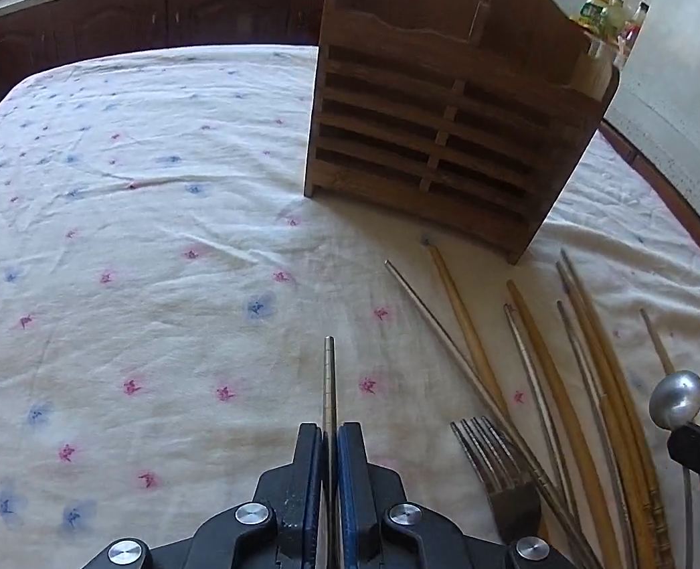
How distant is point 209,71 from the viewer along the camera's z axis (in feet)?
1.205

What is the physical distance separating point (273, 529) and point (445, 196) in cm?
20.1

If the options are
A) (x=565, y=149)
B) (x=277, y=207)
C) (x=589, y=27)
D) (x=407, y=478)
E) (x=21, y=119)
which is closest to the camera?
(x=407, y=478)

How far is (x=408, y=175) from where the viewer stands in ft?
0.744

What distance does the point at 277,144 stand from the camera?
28.3cm

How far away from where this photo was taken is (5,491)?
100 mm

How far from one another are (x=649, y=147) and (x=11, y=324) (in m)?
0.684

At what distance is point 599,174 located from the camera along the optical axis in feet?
1.295

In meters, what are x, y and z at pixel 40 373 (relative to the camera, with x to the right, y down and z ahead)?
(-0.132, 0.035, 0.137)

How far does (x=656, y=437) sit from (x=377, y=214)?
0.216m

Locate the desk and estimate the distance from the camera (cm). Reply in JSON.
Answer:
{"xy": [77, 293], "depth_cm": 16.8}

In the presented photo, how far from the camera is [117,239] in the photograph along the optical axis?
19.5 centimetres

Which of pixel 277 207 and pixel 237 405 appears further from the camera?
pixel 277 207

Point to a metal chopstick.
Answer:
(328,380)

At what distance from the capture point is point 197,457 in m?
0.133

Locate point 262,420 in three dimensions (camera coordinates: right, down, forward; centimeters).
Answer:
(-3.3, 5.1, 14.8)

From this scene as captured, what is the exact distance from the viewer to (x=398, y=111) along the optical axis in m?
0.200

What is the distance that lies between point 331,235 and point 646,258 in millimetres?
284
